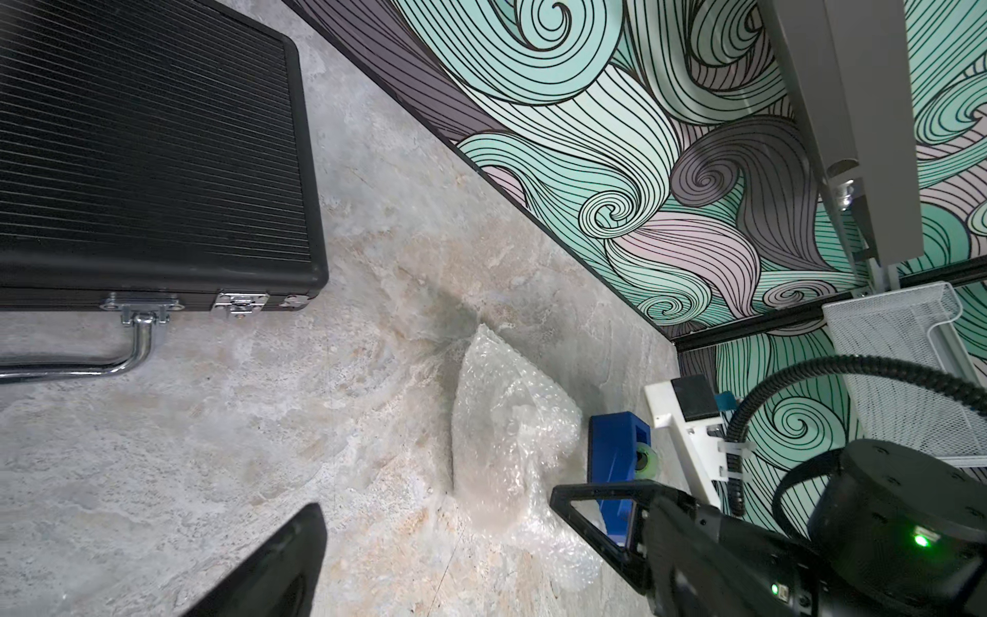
Measured along the approach axis, the fingertips are short of the black case at (x=159, y=194) by 14.6 cm.
In image space, the end effector points at the black case at (x=159, y=194) after moving up.
Depth-wise, along the approach, the bubble wrap at (x=518, y=438) lies in front of the fingers by 14.8 cm.
